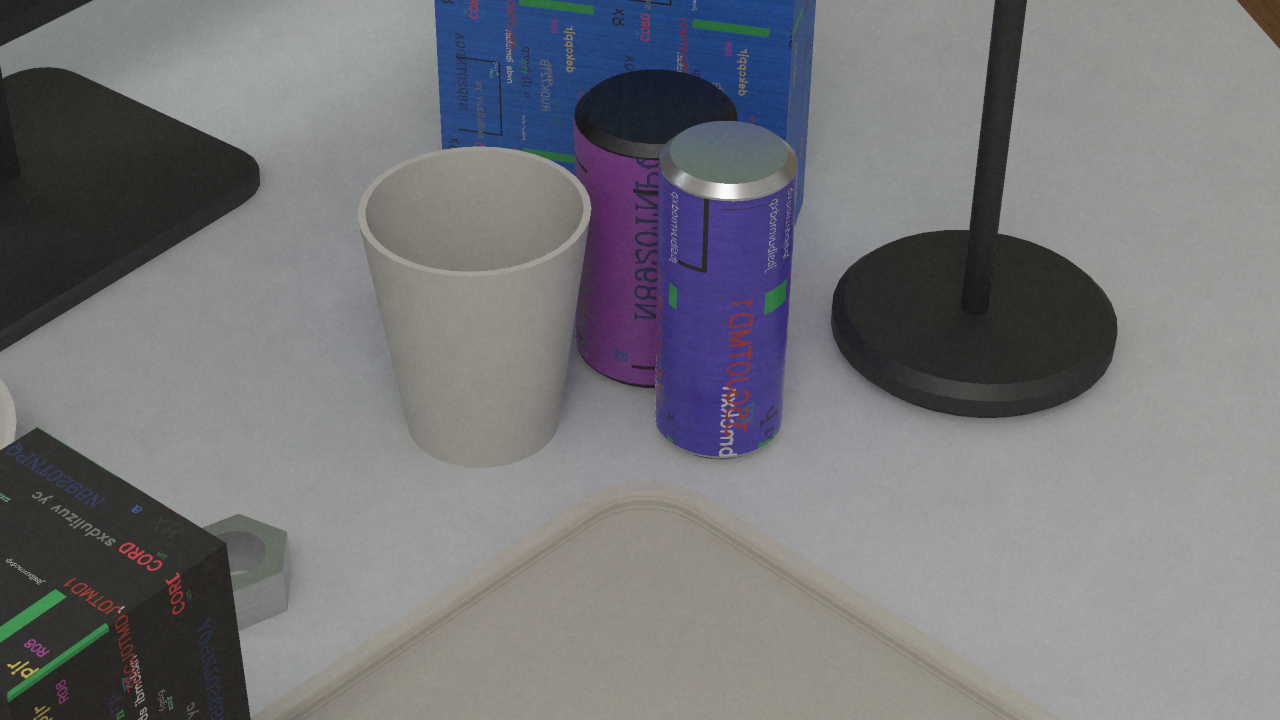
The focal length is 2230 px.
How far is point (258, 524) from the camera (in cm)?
84.6
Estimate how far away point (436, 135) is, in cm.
110.6
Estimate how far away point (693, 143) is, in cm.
85.1
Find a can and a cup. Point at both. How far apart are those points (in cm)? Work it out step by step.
Can: at (723, 287), depth ≈ 85.3 cm
Cup: at (477, 324), depth ≈ 84.8 cm
Offset in the image plane ≈ 9.5 cm
Depth offset = 85.3 − 84.8 = 0.5 cm
Distance = √(offset in the image plane² + depth offset²) = √(9.5² + 0.5²) = 9.5 cm
